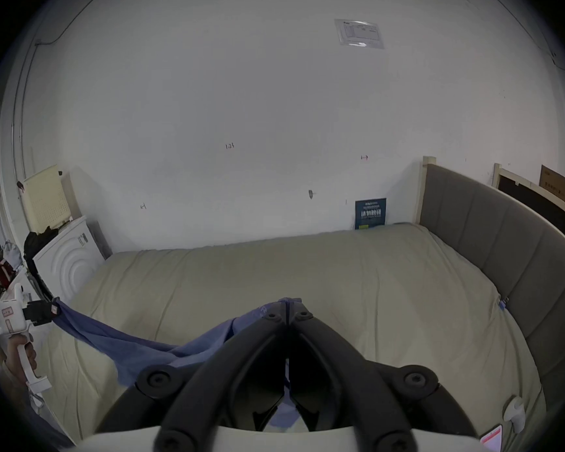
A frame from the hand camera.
Depth of pixel <428, 296> from the viewer?
[A] 413 mm
[B] 277 mm
[C] 185 mm

A

please estimate depth for pixel <153, 317>
[A] 894 mm
[B] 499 mm

B

Please give distance of pixel <428, 296> from pixel <378, 335>.
[A] 495 mm
[B] 211 mm
[C] 323 mm
[D] 138 mm

B

